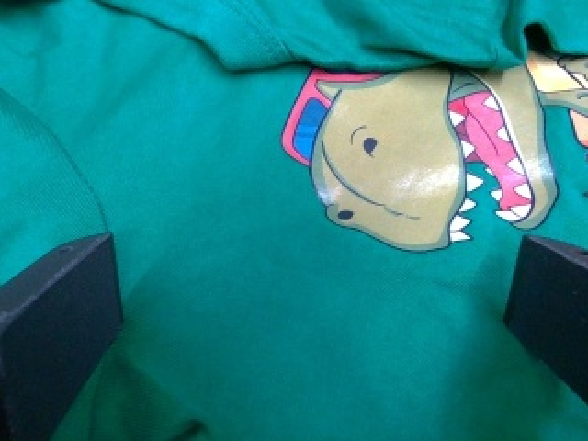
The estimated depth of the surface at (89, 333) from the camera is 7.0 cm.
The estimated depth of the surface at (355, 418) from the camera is 8.5 cm.
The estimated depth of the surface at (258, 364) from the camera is 8.2 cm.
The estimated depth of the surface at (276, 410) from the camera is 7.8 cm.
